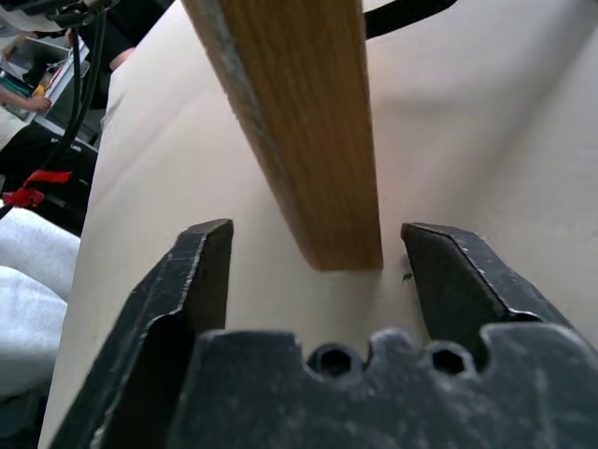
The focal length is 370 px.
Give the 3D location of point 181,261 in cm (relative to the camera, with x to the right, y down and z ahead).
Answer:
(-2.2, 0.7, 7.4)

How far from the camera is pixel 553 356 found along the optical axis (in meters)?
0.055

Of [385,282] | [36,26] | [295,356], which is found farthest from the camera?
[36,26]

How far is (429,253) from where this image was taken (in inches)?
3.54

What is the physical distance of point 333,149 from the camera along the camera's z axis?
0.266 feet

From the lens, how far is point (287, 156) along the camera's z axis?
8.3 centimetres

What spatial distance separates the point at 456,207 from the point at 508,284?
48 millimetres

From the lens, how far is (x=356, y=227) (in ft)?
0.321

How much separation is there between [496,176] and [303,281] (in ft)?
0.224

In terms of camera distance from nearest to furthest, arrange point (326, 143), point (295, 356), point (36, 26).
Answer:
point (295, 356) → point (326, 143) → point (36, 26)

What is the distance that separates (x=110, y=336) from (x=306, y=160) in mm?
52

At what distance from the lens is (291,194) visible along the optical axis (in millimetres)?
90

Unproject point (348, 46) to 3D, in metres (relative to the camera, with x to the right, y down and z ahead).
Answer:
(0.010, -0.032, 0.066)

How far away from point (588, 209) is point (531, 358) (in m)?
0.057

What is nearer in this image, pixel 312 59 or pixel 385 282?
pixel 312 59

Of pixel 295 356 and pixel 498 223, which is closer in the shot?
pixel 295 356

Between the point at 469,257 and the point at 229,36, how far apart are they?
0.062 meters

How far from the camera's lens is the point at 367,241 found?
0.101 m

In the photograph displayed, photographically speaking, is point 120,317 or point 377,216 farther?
point 377,216

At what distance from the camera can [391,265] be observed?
112 millimetres

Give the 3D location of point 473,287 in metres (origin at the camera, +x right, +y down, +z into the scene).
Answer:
(0.034, 0.012, 0.069)

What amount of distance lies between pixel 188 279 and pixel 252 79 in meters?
0.040

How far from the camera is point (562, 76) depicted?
11.3 cm
